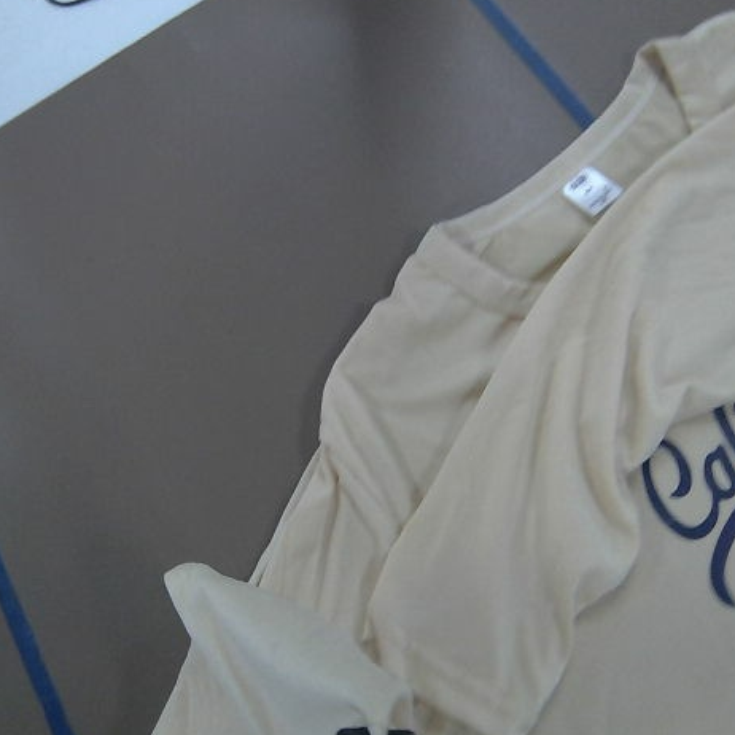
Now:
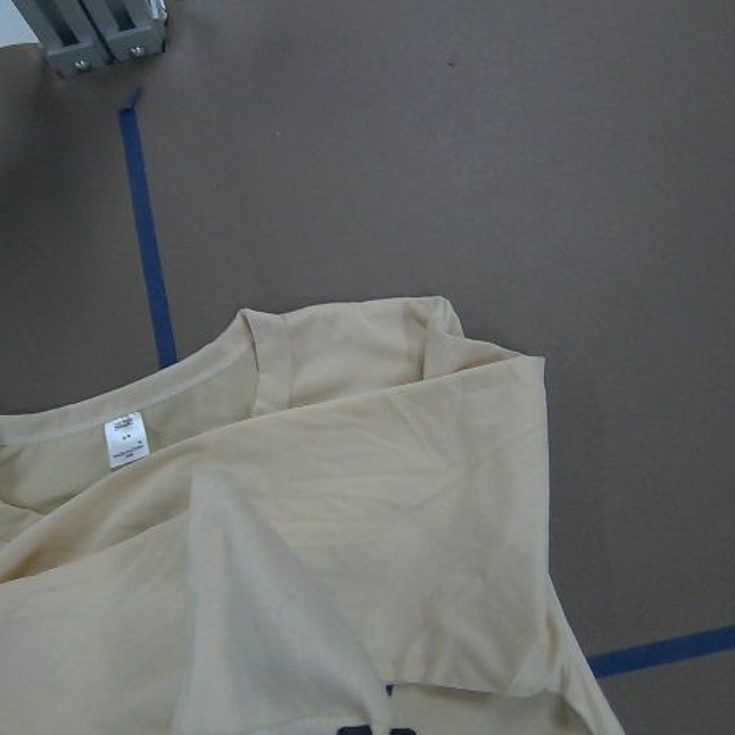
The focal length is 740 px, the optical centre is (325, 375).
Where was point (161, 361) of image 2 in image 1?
[581, 124]
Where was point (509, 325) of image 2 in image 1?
out of view
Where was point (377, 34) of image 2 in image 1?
out of view
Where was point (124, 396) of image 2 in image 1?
[568, 159]
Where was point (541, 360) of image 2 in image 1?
out of view
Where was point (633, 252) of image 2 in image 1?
out of view
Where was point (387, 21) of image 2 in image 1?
out of view
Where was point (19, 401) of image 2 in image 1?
[471, 200]
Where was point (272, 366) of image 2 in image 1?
[692, 84]
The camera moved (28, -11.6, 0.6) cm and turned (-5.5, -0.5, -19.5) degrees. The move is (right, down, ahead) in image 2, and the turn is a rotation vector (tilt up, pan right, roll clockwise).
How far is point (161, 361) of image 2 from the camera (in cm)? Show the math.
In image 1: (581, 124)
Lens distortion: small
Corrected for the turn = (581, 124) rotated by (5.5, 0.5, 19.5) degrees = (680, 149)
Disparity in x = 680 - 161 = 519 px
Pixels from centre = 680 - 325 = 355 px
Depth = (focal length * move right - pixels from centre * move ahead) / disparity = (740 * 28 - 355 * 0.6) / 519 = (20720 - 213) / 519 = 20507 / 519 = 39.5 cm
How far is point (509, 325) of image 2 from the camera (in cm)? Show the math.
In image 1: out of view, so can't triangulate
Depth ≈ 38.0 cm
